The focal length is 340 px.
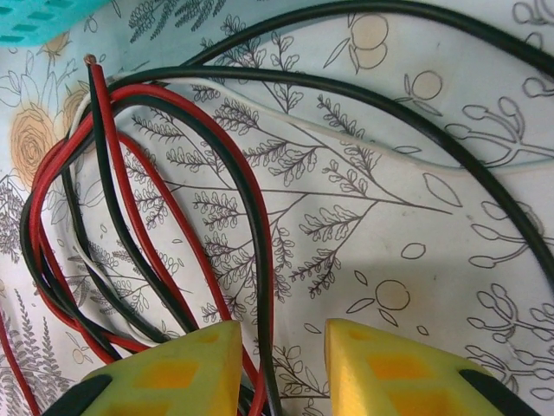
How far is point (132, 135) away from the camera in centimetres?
12.9

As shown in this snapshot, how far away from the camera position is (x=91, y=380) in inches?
2.48

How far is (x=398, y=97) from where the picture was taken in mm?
85

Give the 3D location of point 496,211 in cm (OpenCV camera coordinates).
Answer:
(5.1, 0.1, 7.9)

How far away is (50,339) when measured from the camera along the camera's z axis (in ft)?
0.582

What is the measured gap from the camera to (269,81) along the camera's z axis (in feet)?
0.327

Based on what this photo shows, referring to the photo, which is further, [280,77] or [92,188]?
[92,188]

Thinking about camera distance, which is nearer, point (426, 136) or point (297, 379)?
point (426, 136)

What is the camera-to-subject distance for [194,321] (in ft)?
0.376

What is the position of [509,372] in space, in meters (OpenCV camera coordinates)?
(0.056, 0.040, 0.082)

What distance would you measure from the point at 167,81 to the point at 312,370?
107 millimetres

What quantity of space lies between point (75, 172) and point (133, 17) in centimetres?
7.0

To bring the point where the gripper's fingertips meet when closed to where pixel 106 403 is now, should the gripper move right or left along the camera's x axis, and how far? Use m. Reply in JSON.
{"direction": "left", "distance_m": 0.031}

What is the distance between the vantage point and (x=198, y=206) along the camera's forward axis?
0.391ft

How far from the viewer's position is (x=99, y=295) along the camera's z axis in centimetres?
15.3

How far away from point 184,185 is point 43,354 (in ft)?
0.472

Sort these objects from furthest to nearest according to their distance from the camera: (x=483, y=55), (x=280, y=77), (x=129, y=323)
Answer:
1. (x=129, y=323)
2. (x=280, y=77)
3. (x=483, y=55)

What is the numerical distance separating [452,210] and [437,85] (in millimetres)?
30

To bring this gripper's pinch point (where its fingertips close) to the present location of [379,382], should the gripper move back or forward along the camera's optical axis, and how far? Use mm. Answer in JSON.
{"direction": "back", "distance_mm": 32}

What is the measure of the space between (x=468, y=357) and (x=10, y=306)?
0.757ft

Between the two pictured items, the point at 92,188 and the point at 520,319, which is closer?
the point at 520,319

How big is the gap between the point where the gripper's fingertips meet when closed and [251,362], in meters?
0.029

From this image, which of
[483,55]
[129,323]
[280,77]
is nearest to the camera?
[483,55]

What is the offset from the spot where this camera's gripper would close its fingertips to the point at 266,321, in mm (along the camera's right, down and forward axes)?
(-5, -2, 5)

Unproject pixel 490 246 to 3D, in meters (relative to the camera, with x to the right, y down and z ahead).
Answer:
(0.050, 0.009, 0.080)

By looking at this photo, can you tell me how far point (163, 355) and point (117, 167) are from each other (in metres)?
0.063

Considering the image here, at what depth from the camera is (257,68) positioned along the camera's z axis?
0.332 ft
